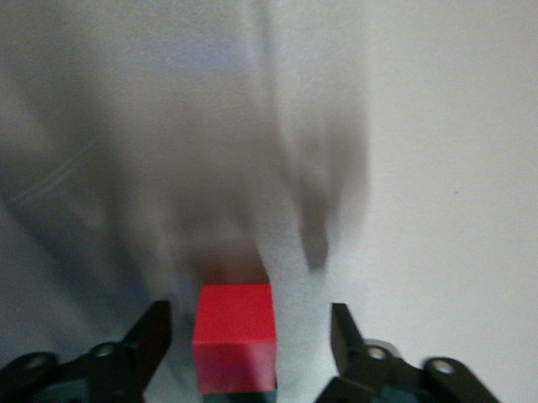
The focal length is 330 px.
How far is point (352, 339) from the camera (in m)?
0.121
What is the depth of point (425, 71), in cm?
12.2
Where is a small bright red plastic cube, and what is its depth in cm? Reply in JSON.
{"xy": [234, 343], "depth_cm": 12.8}
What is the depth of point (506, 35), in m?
0.118
